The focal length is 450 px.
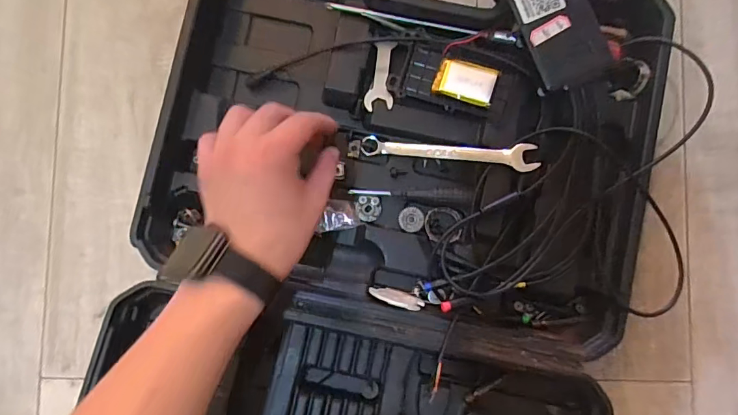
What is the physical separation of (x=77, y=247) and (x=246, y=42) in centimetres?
25.0

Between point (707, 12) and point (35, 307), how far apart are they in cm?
69.9

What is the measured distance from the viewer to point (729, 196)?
1.409 ft

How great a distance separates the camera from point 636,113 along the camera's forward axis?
0.394 metres

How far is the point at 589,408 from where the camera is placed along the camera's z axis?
38.8 cm

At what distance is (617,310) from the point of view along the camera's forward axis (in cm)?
38.3

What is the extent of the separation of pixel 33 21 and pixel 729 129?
0.676 meters

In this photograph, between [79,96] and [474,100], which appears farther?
[79,96]

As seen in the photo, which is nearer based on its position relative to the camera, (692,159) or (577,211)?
(577,211)

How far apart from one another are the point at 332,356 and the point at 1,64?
0.419m

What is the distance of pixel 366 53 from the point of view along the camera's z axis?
40.3 centimetres

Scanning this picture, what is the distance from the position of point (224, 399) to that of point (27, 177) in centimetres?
28.1

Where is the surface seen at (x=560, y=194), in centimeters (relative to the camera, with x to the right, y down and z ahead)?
(16.3, -1.1, 38.8)

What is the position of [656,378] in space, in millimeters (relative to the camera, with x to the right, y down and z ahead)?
(267, 159, 422)

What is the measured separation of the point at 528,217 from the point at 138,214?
1.098 ft

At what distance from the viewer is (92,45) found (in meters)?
0.437

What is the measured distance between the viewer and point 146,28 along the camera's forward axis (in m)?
0.437

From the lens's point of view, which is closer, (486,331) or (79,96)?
(486,331)

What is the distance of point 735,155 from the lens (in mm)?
431

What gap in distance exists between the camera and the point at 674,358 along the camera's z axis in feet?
1.391

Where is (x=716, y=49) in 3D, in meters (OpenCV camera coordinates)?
(0.336, -0.153, 0.439)
